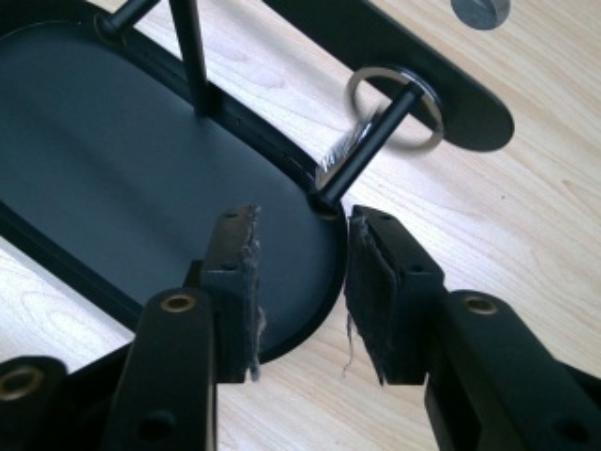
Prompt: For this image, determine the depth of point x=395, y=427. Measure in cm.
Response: 29 cm

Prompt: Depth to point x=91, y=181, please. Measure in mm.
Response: 270 mm

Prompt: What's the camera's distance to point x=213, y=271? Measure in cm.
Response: 8 cm

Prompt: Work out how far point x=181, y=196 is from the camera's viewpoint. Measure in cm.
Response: 28 cm

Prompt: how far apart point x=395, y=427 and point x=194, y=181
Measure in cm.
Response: 22 cm

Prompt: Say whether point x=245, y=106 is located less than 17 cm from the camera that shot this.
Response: Nope

